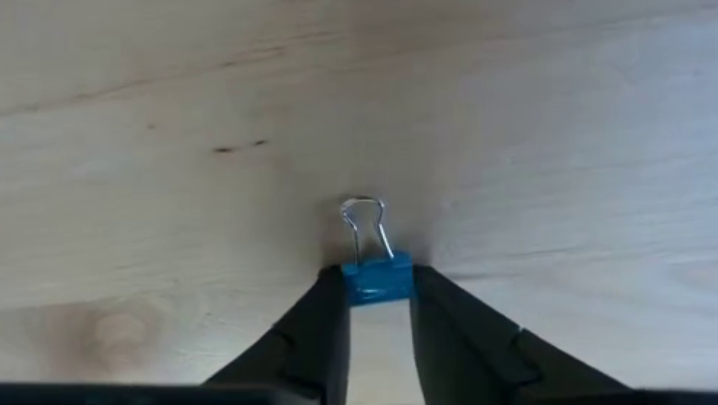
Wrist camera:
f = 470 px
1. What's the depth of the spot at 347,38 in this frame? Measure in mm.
Around 76 mm
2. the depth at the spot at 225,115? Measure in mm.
Around 82 mm
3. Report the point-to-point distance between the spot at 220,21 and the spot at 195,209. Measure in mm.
Around 36 mm
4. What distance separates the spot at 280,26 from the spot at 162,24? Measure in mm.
Around 19 mm
